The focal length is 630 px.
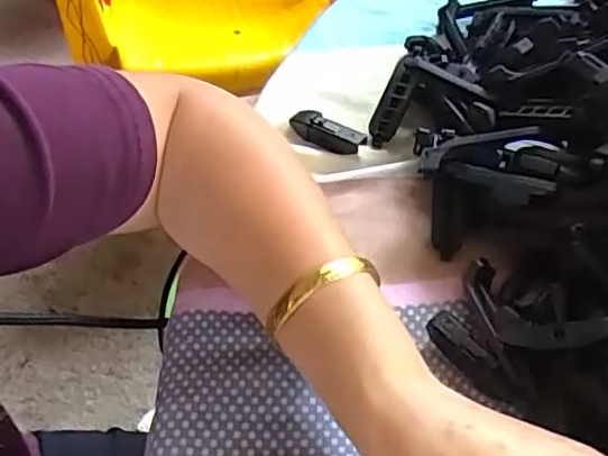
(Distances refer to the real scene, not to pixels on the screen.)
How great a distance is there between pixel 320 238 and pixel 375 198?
4.49 inches

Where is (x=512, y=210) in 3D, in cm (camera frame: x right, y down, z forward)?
(11.1, -0.9, 33.5)

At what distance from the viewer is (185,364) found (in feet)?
1.01

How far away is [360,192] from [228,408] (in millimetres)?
150

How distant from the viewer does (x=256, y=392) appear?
29.5 centimetres

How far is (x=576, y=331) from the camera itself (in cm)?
26.8

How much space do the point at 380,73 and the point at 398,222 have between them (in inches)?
5.22

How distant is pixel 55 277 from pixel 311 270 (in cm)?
117.0

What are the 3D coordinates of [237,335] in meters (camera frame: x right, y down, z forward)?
(-0.033, 0.053, 0.314)

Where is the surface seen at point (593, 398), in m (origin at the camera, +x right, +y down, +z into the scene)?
(0.125, 0.073, 0.270)

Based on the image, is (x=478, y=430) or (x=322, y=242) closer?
(x=478, y=430)

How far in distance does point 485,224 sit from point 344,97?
0.14m

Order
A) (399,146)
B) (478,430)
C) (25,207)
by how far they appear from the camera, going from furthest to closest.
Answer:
(399,146) > (25,207) > (478,430)

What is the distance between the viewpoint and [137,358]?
117.3 cm

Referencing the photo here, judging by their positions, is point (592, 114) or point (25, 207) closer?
point (25, 207)

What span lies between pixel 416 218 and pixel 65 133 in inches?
7.63

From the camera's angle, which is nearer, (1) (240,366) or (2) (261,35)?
(1) (240,366)

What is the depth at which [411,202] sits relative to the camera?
1.209 feet

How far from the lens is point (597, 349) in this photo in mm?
275

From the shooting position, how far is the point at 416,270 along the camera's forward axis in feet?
1.12

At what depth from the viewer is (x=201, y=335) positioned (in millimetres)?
314

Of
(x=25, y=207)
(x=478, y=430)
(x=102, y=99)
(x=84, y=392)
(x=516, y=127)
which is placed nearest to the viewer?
(x=478, y=430)

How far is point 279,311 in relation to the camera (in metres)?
0.26
